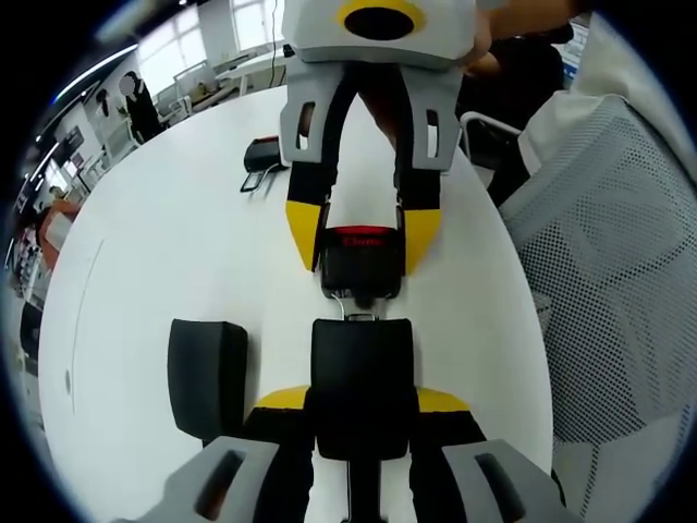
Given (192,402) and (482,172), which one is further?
(482,172)

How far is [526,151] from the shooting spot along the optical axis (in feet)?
0.69

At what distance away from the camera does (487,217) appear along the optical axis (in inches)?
7.03

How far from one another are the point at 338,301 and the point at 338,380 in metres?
0.06

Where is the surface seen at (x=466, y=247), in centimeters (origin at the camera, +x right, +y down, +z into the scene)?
(8.4, -2.4, 16.3)

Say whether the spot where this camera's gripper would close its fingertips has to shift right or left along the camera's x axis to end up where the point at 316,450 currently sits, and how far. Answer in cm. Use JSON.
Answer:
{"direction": "left", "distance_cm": 2.7}

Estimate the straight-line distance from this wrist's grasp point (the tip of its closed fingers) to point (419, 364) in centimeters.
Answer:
3.5

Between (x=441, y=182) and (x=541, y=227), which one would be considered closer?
(x=541, y=227)

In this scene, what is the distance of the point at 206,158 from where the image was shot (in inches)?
9.50

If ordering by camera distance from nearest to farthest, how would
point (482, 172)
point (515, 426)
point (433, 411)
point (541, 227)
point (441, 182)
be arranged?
point (433, 411) → point (515, 426) → point (541, 227) → point (441, 182) → point (482, 172)

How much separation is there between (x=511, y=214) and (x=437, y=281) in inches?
4.55

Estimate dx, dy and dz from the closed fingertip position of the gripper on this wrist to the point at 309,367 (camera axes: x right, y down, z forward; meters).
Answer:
(-0.032, -0.006, 0.011)

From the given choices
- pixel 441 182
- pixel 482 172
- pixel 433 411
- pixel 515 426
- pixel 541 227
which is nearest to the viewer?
pixel 433 411

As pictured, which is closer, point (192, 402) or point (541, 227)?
point (192, 402)

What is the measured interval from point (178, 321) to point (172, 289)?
0.223 ft

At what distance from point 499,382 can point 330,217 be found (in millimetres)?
173

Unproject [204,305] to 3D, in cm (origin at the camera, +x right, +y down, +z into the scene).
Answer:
(-11.6, 2.0, 14.4)

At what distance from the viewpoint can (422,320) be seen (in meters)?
0.14

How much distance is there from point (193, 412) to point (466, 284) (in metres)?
0.19

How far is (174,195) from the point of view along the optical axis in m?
0.21

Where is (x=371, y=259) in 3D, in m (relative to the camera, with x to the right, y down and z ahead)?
(0.008, -0.011, 0.134)

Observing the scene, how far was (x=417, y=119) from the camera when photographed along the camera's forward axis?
0.312 feet

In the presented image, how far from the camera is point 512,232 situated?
18.3 centimetres

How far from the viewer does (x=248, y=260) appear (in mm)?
161

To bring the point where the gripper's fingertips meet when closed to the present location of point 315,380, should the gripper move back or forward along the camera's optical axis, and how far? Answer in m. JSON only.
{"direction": "back", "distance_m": 0.021}

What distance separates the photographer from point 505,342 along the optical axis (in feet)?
0.42

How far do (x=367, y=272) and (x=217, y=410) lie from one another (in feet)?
0.38
